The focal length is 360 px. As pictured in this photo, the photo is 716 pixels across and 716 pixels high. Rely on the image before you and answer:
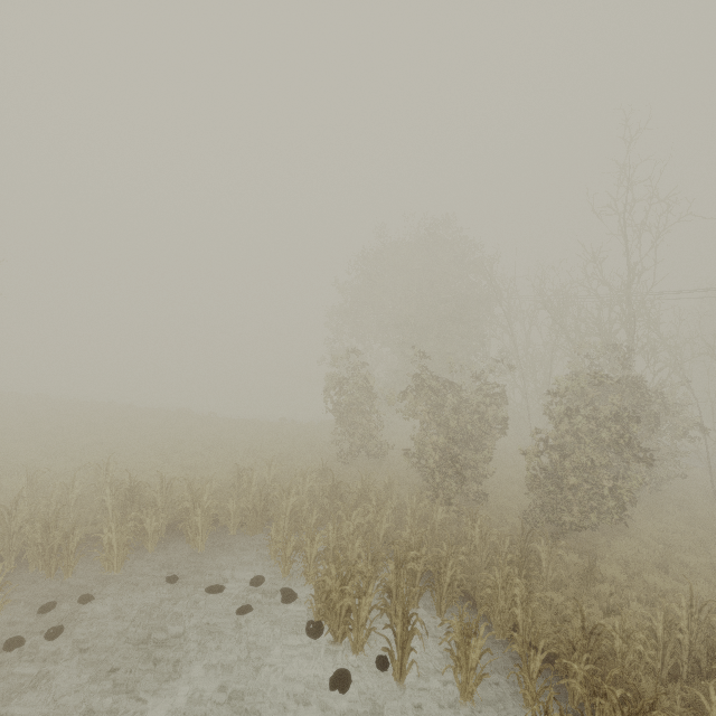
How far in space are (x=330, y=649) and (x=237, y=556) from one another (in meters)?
4.07

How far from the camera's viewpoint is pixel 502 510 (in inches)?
542

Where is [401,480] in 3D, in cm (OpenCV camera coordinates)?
(192, 545, 1593)

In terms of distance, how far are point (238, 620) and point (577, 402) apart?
13.5m

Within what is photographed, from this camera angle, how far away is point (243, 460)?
17906mm

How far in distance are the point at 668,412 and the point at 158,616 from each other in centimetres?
1921

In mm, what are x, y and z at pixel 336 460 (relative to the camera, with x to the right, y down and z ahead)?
(-1130, 5303, 18547)

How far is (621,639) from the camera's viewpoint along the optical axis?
6379 millimetres

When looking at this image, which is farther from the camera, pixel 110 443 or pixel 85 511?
pixel 110 443

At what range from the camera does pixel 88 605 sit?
27.0 ft

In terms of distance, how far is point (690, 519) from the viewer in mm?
14461

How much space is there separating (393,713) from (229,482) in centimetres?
1023

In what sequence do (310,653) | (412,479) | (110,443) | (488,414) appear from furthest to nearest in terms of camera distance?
(110,443), (412,479), (488,414), (310,653)

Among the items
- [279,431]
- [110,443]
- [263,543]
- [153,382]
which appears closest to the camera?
[263,543]

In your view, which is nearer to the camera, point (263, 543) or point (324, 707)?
point (324, 707)

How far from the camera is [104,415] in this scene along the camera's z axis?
76.5 ft

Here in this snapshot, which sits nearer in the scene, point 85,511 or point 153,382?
point 85,511

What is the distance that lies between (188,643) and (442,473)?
27.9 feet

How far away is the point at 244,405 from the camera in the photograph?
35.0 meters

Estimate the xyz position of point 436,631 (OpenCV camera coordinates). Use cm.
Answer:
(184, 637, 834)

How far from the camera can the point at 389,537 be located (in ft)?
38.7

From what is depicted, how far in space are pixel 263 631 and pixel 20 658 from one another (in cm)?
450
